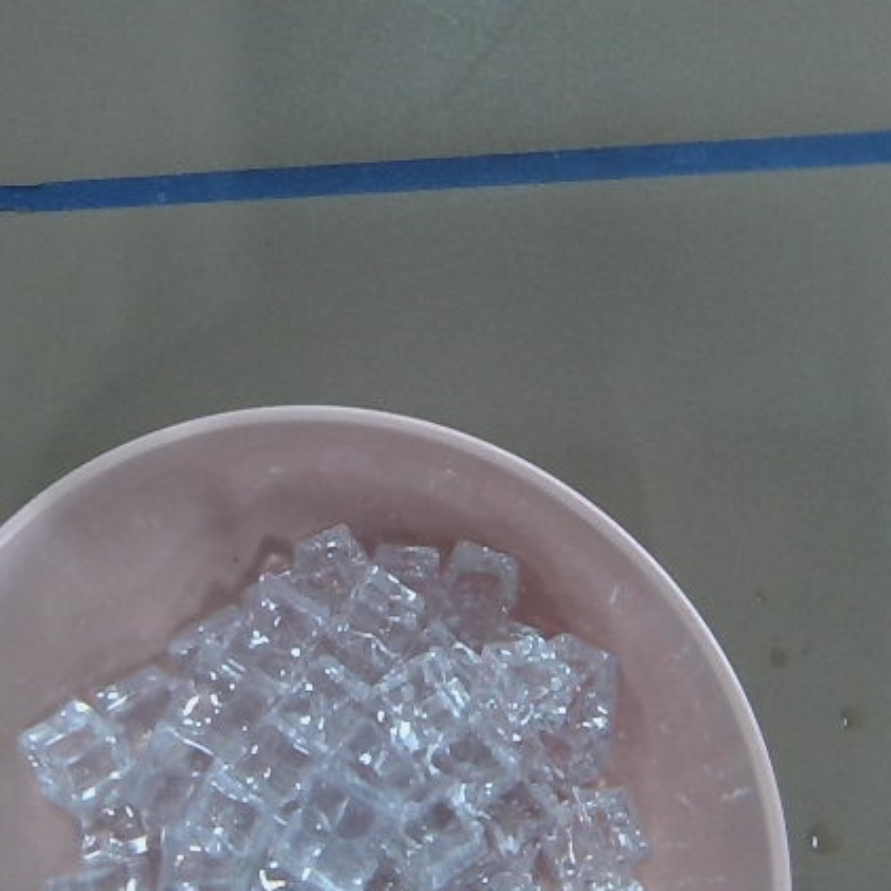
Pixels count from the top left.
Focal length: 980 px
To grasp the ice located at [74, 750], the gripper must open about 25mm.
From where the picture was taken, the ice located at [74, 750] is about 275mm away.
